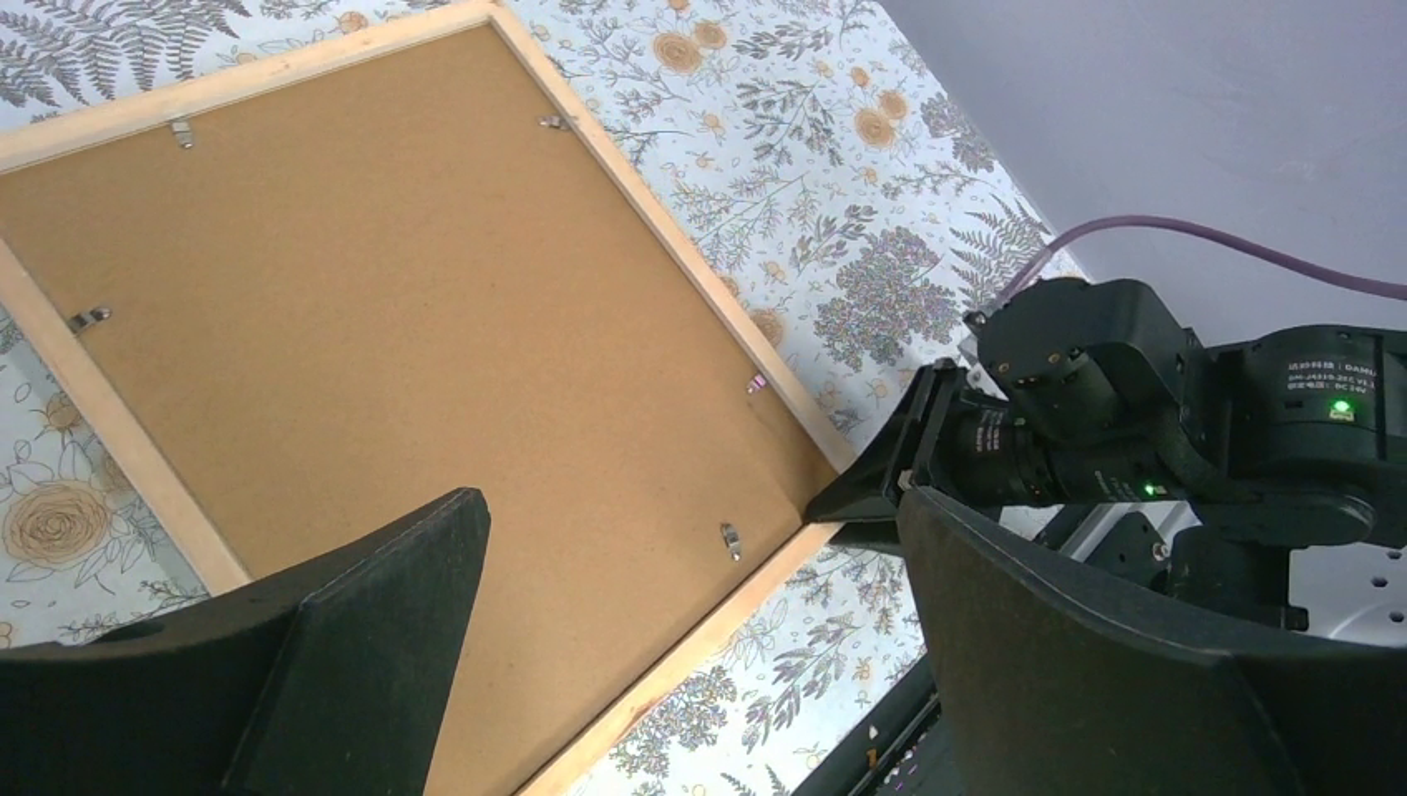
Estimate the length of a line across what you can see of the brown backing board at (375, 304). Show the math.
Actual size ≈ 41.0 cm
Edge pixels: (225, 108), (650, 662)
Apparent size = √((650 - 225)² + (662 - 108)²) = 698 px
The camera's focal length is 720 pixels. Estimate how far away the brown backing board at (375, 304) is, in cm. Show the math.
Distance = focal length × actual size / apparent size = 720 × 41.0 / 698 = 42.3 cm
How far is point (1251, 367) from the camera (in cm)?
30.0
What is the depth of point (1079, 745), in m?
0.080
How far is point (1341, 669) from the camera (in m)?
0.048
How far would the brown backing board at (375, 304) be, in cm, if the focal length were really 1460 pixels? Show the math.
Distance = focal length × actual size / apparent size = 1460 × 41.0 / 698 = 85.8 cm
